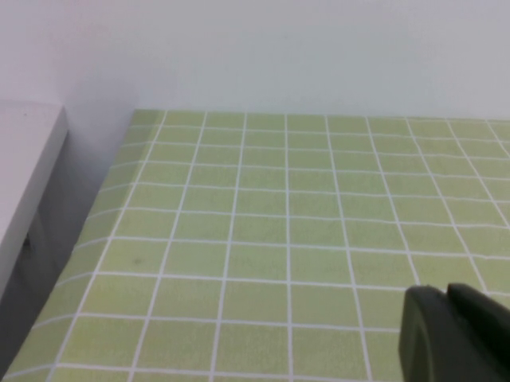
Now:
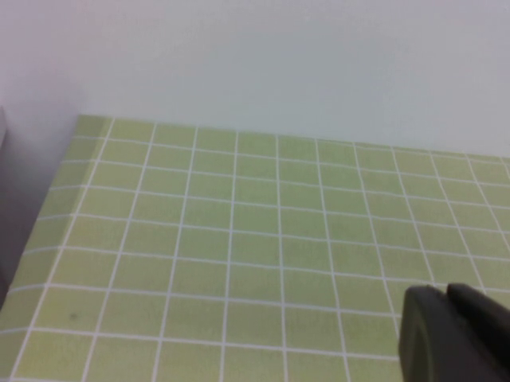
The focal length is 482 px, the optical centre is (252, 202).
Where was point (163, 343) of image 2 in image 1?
[227, 282]
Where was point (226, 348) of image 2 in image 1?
[292, 285]
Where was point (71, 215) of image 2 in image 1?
[130, 184]
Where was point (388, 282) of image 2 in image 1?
[459, 228]
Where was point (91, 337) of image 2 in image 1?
[155, 278]
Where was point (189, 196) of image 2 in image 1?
[242, 165]
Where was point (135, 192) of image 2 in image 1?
[189, 164]
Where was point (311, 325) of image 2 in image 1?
[380, 266]
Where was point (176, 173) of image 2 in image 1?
[228, 149]
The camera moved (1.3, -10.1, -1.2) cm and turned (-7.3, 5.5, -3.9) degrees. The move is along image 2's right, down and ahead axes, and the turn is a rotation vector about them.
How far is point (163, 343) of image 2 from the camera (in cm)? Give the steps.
In image 1: (227, 282)
Lens distortion: small
With the camera's turn undone = (227, 282) rotated by (7.3, -5.5, 3.9) degrees = (178, 217)
Disparity in y = 217 - 343 = -126 px
Pixels from centre = 217 - 202 = 15 px
Depth = (focal length * move down - pixels from centre * move ahead) / disparity = (482 * (-10.1) - 15 * (-1.2)) / (-126) = (-4868.2 - (-18)) / (-126) = -4850.2 / (-126) = 38.5 cm
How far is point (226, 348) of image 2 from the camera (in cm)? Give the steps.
In image 1: (292, 285)
Lens distortion: small
With the camera's turn undone = (292, 285) rotated by (7.3, -5.5, 3.9) degrees = (242, 224)
Disparity in y = 224 - 348 = -124 px
Pixels from centre = 224 - 202 = 22 px
Depth = (focal length * move down - pixels from centre * move ahead) / disparity = (482 * (-10.1) - 22 * (-1.2)) / (-124) = (-4868.2 - (-26.4)) / (-124) = -4841.8 / (-124) = 39.0 cm
